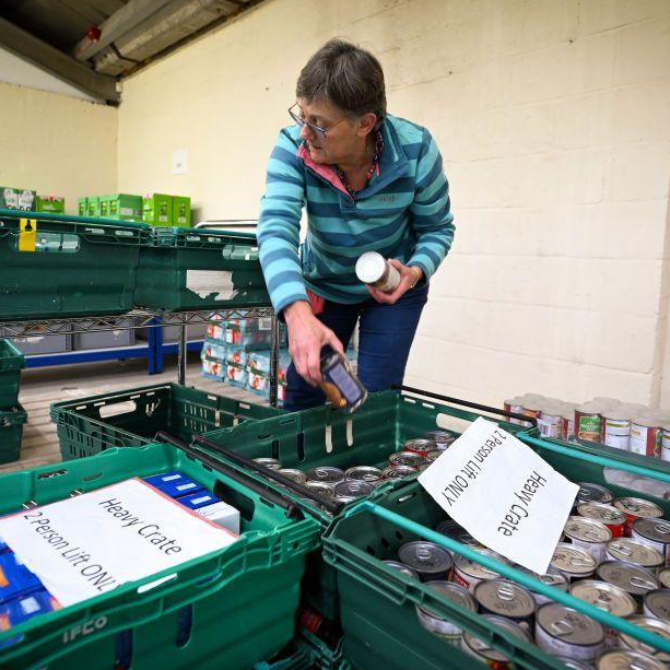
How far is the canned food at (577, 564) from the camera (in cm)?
86.8
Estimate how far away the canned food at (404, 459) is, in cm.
126.4
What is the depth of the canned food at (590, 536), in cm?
93.8
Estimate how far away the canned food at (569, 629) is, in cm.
68.1
